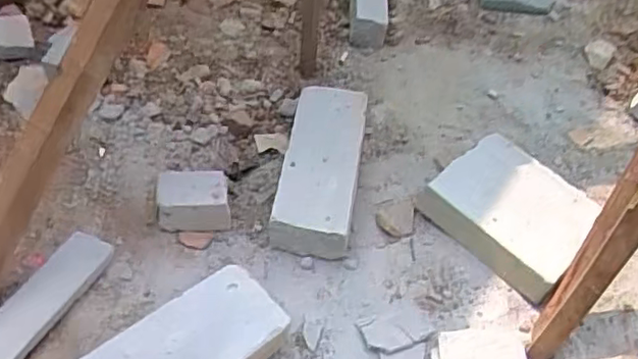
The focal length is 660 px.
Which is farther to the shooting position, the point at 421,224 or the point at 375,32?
the point at 375,32

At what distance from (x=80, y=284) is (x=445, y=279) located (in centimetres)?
57.9

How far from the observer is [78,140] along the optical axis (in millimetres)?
1185

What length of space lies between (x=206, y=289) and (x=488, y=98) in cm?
71.2

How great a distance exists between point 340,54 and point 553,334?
74.3 cm

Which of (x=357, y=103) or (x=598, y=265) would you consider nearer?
(x=598, y=265)

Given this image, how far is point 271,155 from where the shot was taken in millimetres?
1231

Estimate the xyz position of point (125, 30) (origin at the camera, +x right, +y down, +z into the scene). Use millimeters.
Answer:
(-261, -202, 893)

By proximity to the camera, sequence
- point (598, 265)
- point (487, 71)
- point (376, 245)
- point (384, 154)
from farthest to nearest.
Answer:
1. point (487, 71)
2. point (384, 154)
3. point (376, 245)
4. point (598, 265)

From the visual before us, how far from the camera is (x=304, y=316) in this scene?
102.1 centimetres

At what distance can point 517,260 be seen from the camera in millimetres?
1071

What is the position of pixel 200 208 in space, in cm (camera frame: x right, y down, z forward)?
(-19.2, 4.7, 107.0)

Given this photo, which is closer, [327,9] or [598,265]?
[598,265]

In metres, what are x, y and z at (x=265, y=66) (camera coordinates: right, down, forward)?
(-0.110, -0.231, 1.359)

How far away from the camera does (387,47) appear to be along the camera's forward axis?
144.8cm

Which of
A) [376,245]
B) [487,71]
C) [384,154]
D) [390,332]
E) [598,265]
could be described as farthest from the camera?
[487,71]

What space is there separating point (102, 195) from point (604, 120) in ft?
3.261

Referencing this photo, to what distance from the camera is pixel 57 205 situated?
3.685 ft

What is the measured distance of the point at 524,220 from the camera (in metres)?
1.095

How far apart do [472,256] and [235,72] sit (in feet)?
1.980

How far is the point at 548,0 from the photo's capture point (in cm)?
156.8

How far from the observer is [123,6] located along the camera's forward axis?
893 millimetres

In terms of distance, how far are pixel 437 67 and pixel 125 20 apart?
71.1 cm
